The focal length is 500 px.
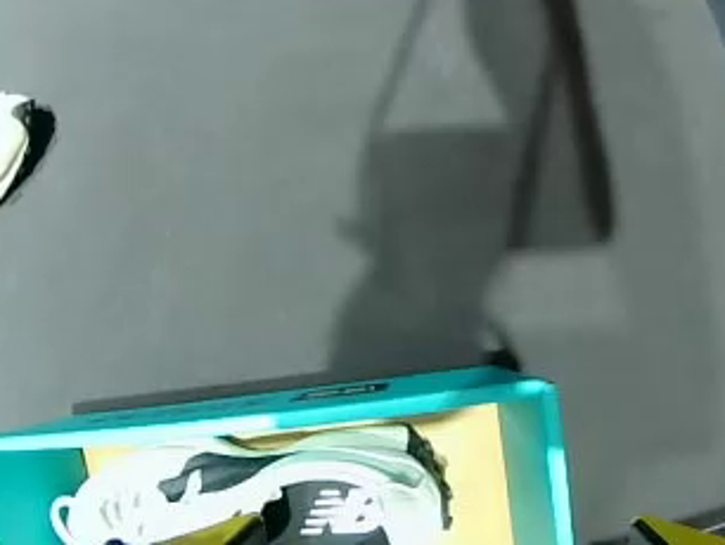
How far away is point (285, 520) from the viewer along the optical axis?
30.1cm

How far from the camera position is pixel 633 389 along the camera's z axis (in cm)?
34.1

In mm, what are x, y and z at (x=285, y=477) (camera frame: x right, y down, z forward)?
(-47, 113, 267)

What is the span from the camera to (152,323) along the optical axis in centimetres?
38.7

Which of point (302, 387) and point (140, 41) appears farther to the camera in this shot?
point (140, 41)

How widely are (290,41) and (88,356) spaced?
1.043 ft

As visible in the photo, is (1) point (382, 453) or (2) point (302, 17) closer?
(1) point (382, 453)

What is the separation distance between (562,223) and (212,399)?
0.304m

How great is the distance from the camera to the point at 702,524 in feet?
1.035

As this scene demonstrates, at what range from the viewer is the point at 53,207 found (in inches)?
16.38

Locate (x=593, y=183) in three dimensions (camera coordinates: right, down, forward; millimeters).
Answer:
(180, -76, 367)

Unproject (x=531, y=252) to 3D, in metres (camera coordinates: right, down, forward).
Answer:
(0.127, -0.017, 0.364)

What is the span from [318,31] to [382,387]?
30.8 centimetres

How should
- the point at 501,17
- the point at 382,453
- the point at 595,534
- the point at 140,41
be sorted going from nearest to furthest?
the point at 382,453 < the point at 595,534 < the point at 501,17 < the point at 140,41

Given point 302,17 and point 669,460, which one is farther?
point 302,17

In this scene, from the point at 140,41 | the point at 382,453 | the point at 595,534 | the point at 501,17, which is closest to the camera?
the point at 382,453

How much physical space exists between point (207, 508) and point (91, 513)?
0.382 feet

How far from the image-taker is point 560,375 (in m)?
0.349

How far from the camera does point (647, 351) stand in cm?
34.4

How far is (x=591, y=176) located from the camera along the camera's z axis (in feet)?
1.209

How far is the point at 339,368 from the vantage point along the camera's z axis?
1.201 feet

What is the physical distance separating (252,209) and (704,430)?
412mm

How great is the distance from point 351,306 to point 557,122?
0.222 meters
